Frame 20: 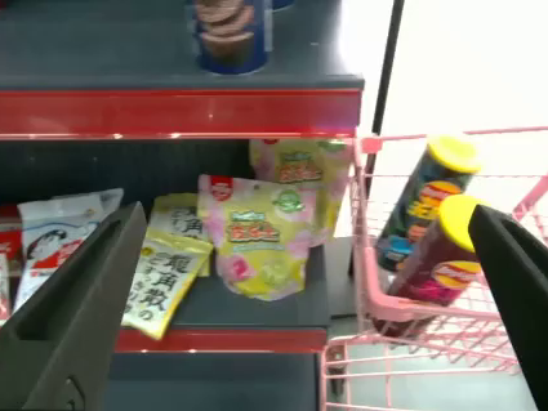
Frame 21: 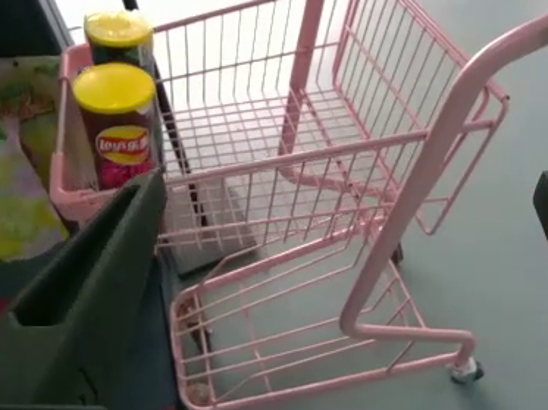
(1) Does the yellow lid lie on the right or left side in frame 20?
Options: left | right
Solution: right
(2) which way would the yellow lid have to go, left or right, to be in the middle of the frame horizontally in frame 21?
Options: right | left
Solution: right
